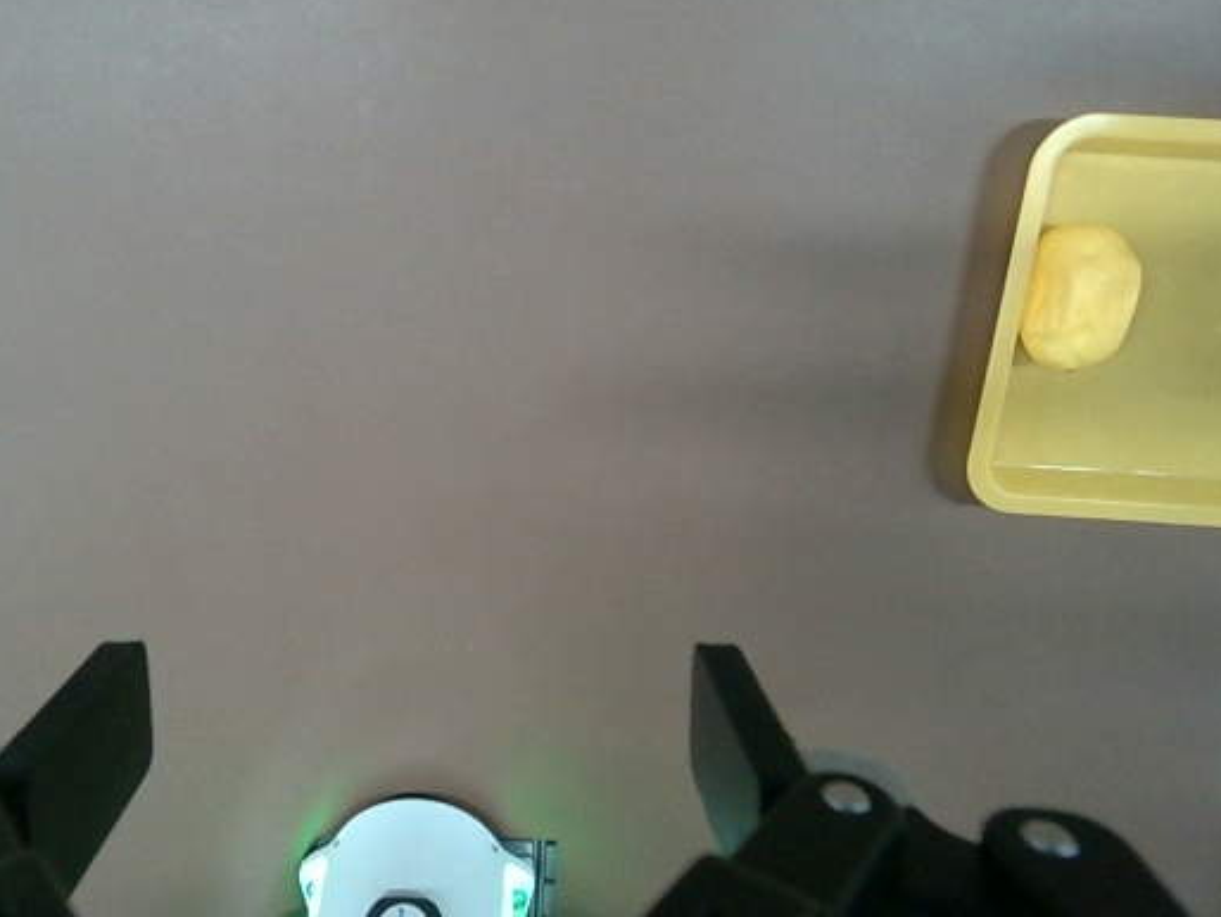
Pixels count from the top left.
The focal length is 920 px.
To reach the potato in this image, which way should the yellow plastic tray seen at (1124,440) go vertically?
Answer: Up.
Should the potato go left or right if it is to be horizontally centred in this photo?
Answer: Left.
